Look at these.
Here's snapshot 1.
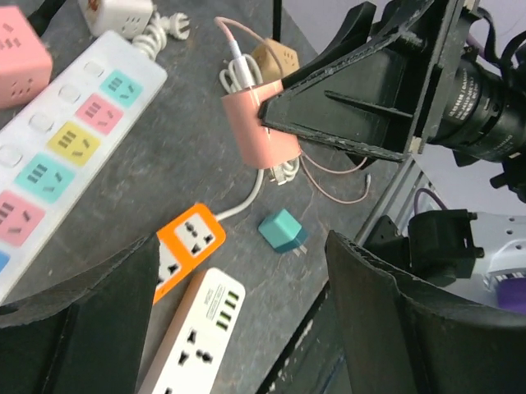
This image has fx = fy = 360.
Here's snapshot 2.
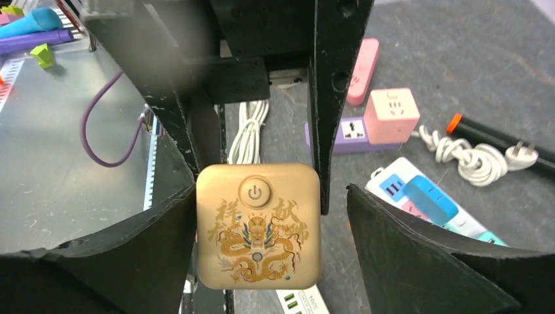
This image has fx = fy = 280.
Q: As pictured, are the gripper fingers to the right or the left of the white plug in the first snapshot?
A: right
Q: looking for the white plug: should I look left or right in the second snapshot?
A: right
